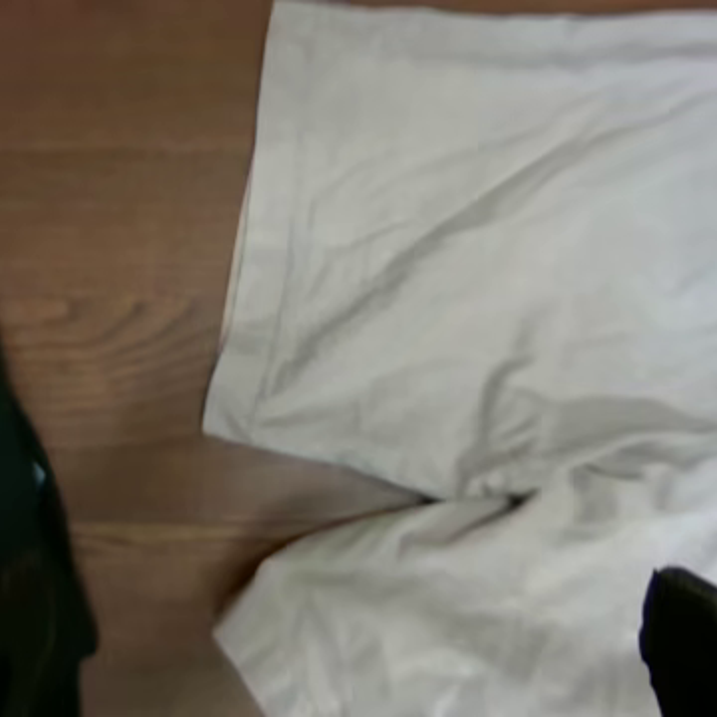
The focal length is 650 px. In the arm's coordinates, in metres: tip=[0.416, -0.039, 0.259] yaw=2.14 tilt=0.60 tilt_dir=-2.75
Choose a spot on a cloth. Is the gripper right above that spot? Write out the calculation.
Cloth: at (604, 315)
Spot straight below the gripper: (292, 483)
Offset right in the image ≈ 0.186 m
Offset up in the image ≈ 0.100 m
Image right, in the arm's axes = (cos(yaw), sin(yaw)) = (cos(2.14), sin(2.14)) = (-0.539, 0.842)
Image up, in the arm's axes = (-sin(yaw), cos(yaw)) = (-0.842, -0.539)
Move = offset right × image right + offset up × image up = 0.186 × (-0.539, 0.842) + 0.100 × (-0.842, -0.539) = (-0.184, 0.103) m
Target = tip + move = (0.416, -0.039) + (-0.184, 0.103) = (0.232, 0.064) m
Length of the move = √((-0.184)² + 0.103²) = 0.211 m
Lined up (within 0.02 m)? 0.211 ≥ 0.02, so no
